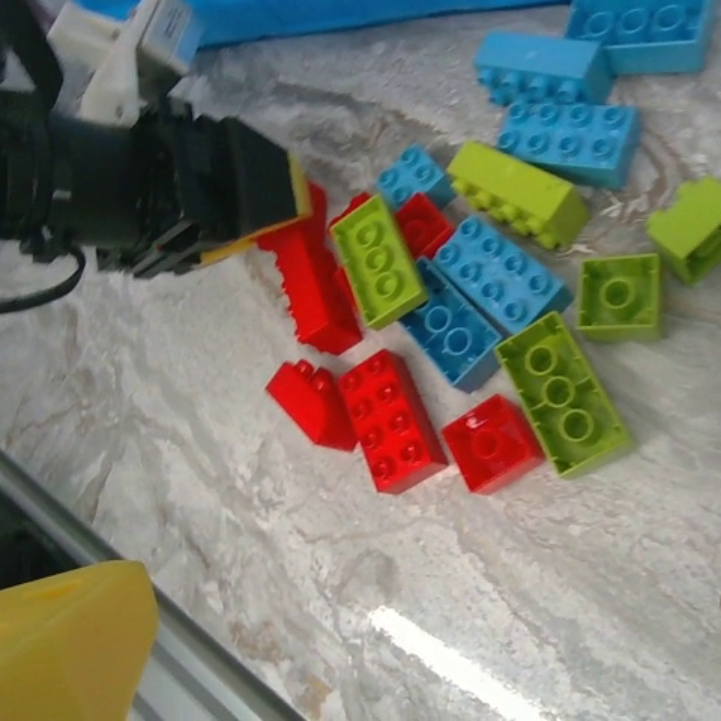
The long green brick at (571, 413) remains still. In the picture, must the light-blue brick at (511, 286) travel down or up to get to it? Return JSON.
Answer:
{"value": "down"}
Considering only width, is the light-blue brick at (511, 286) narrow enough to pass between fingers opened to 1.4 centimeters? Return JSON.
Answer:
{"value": false}
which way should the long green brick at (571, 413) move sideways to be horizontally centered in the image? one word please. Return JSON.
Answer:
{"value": "left"}
